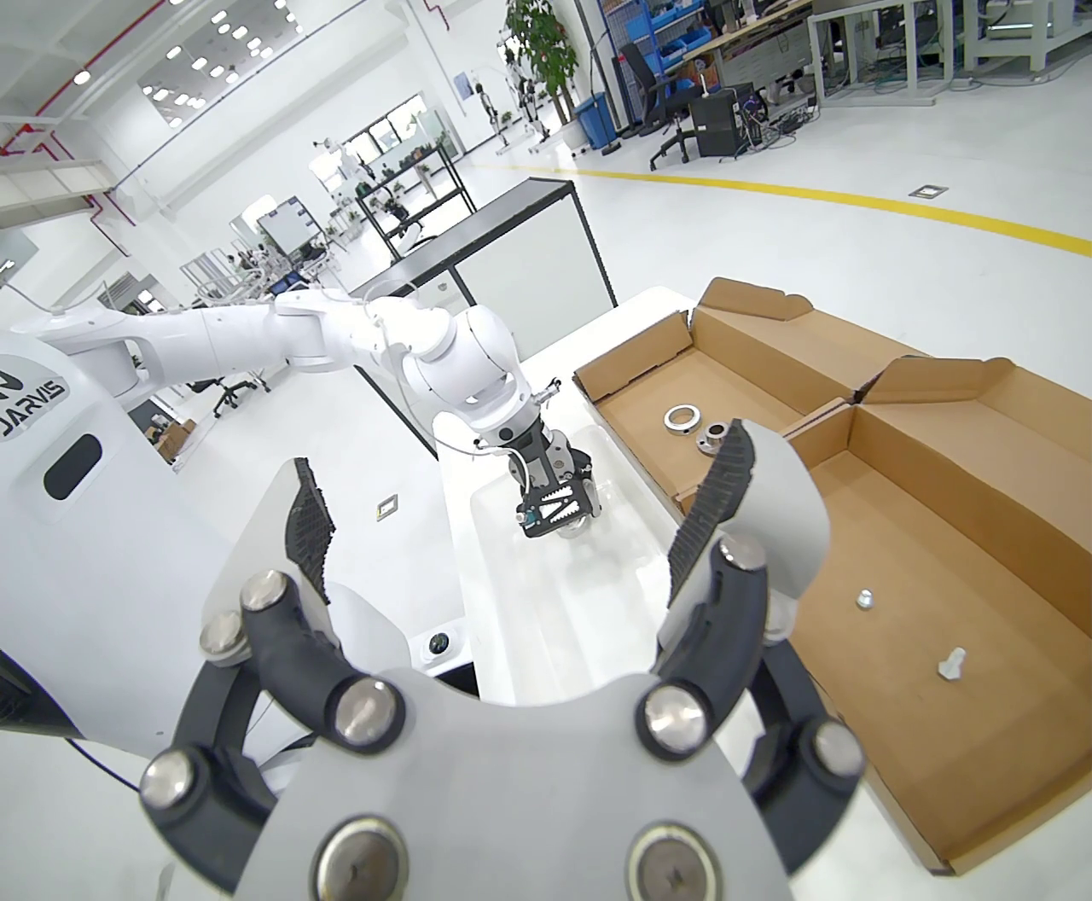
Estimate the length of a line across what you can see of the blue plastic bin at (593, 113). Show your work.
True size ≈ 47.8 cm
Edge pixels: (587, 100), (609, 142)
Apparent size = √((609 − 587)² + (142 − 100)²) = 47 px
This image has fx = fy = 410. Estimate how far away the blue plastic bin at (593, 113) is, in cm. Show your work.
Distance = focal length × true size ÷ apparent size = 410 × 47.8 ÷ 47 = 417.0 cm
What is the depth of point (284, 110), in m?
4.750
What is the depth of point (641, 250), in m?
2.577
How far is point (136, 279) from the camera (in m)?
5.181
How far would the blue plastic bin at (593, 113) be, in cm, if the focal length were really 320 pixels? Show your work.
Distance = focal length × true size ÷ apparent size = 320 × 47.8 ÷ 47 = 325.4 cm
